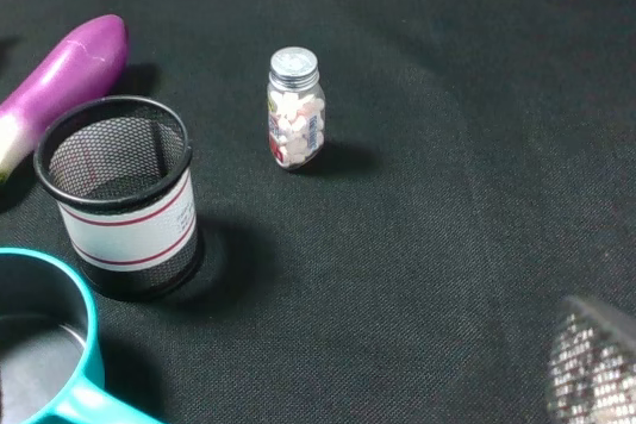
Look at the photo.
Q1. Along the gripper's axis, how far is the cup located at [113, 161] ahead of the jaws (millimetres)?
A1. 308 mm

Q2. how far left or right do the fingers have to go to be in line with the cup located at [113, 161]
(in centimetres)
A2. left by 8.0 cm

